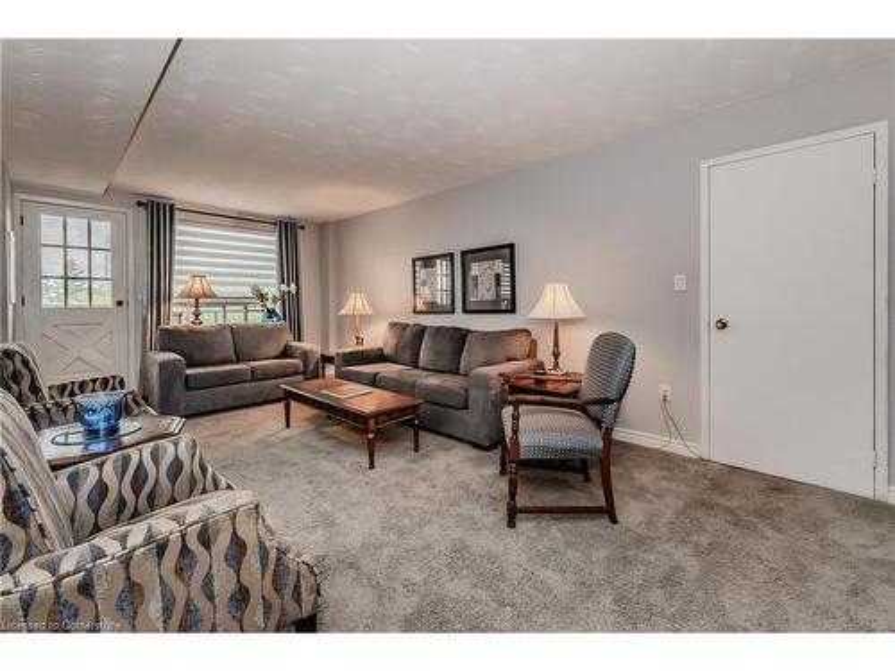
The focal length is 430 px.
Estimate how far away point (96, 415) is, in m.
1.734
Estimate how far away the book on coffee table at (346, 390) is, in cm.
327.7
